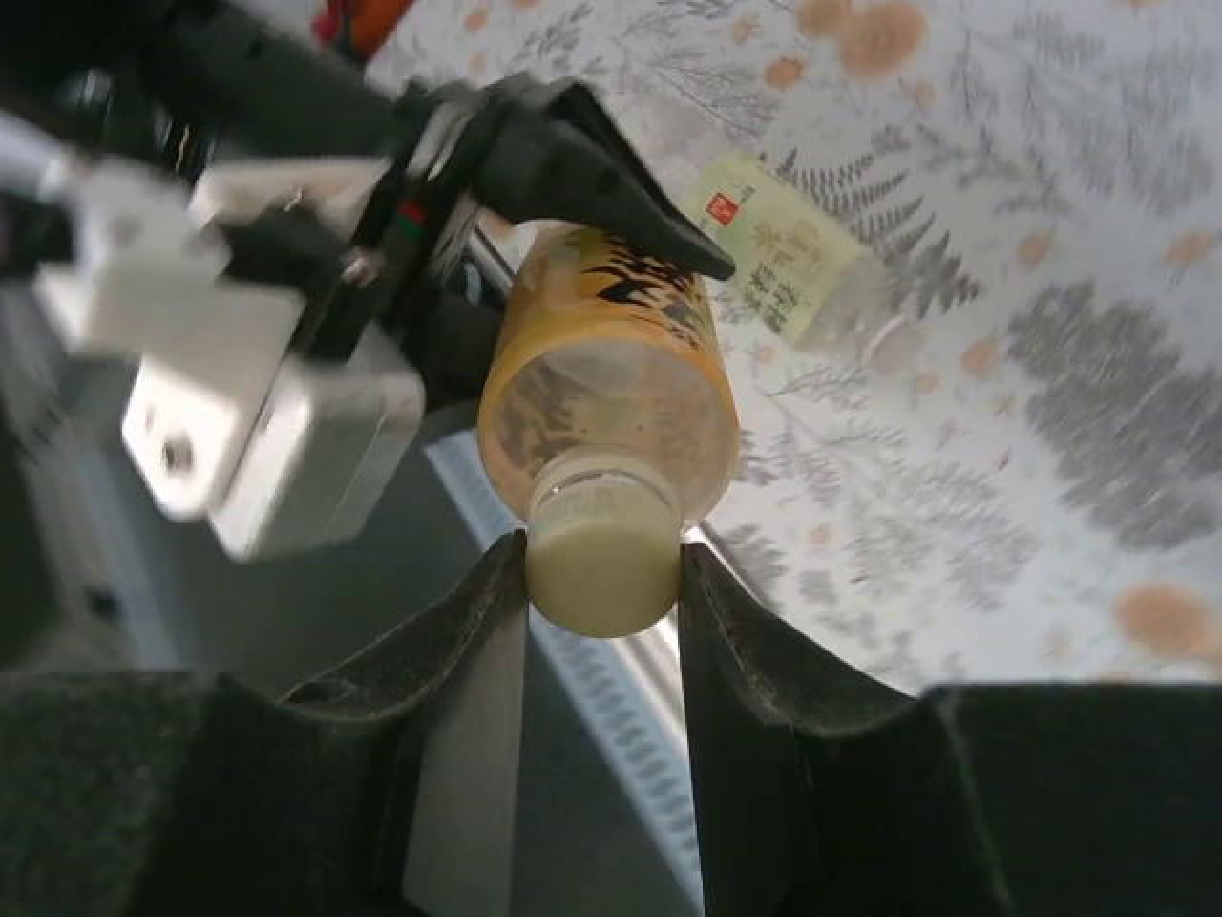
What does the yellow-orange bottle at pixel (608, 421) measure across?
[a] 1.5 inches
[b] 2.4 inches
b
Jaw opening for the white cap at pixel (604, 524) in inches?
1.1 inches
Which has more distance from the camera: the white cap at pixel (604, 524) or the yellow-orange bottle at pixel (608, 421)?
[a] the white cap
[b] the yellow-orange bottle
b
